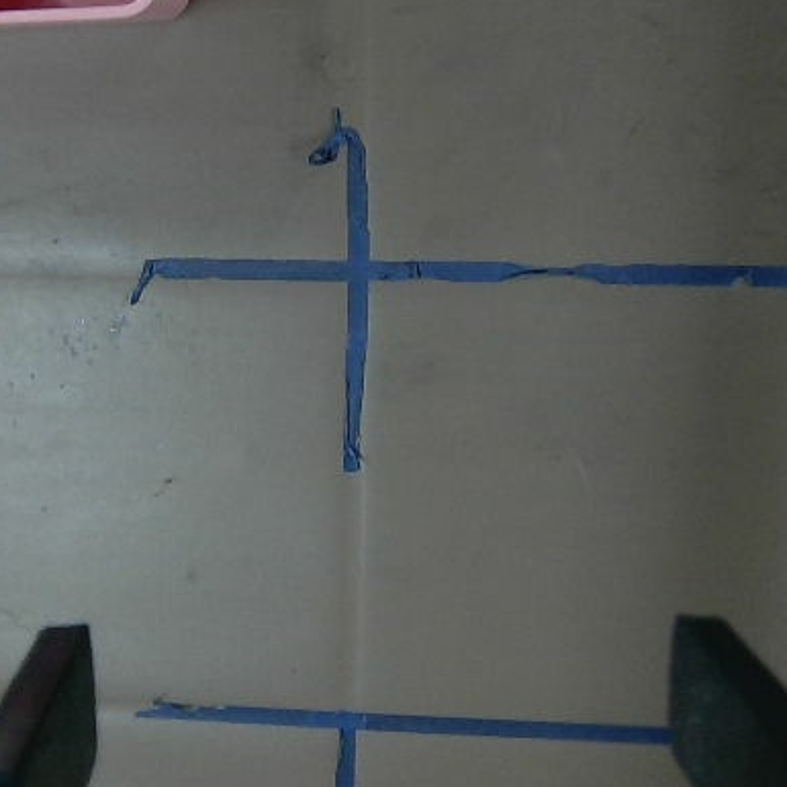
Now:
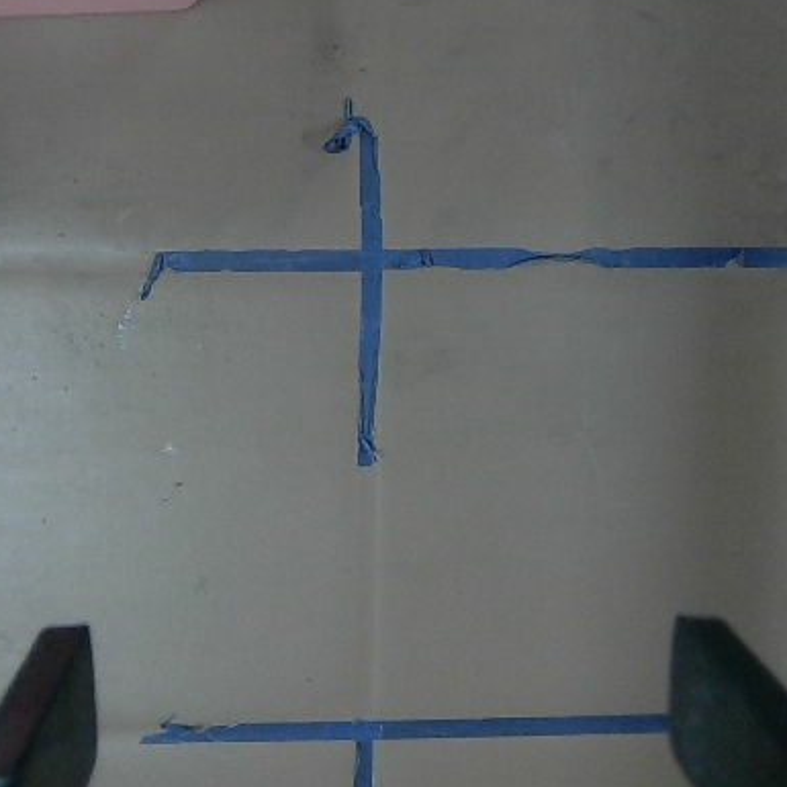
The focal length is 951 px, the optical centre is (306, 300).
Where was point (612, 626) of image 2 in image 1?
[598, 639]
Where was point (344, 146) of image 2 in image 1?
[331, 157]
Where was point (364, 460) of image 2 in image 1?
[350, 466]
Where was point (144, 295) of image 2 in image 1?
[134, 300]
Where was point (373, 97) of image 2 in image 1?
[361, 107]
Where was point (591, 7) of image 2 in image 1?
[594, 12]
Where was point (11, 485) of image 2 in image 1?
[13, 476]
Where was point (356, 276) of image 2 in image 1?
[343, 287]
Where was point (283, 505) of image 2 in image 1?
[270, 506]
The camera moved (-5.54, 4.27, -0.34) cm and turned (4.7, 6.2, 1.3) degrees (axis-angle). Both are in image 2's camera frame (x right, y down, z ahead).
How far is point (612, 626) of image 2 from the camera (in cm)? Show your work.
Same point in image 1: (598, 639)
Lens distortion: small
Without the rotation = (598, 639) rotated by (-4.7, -6.2, -1.3) degrees = (505, 713)
Parallax in x = 505 - 612 = -107 px
Pixels from centre = 505 - 306 = 199 px
Depth = (focal length * move right - pixels from centre * move ahead) / parallax = (951 * (-5.54) - 199 * (-0.34)) / (-107) = (-5268.54 - (-67.66)) / (-107) = -5200.88 / (-107) = 48.6 cm
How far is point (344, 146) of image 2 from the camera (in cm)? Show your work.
Same point in image 1: (331, 157)
Lens distortion: small
Without the rotation = (331, 157) rotated by (-4.7, -6.2, -1.3) degrees = (226, 236)
Parallax in x = 226 - 344 = -118 px
Pixels from centre = 226 - 306 = -80 px
Depth = (focal length * move right - pixels from centre * move ahead) / parallax = (951 * (-5.54) - (-80) * (-0.34)) / (-118) = (-5268.54 - 27.2) / (-118) = -5295.74 / (-118) = 44.9 cm
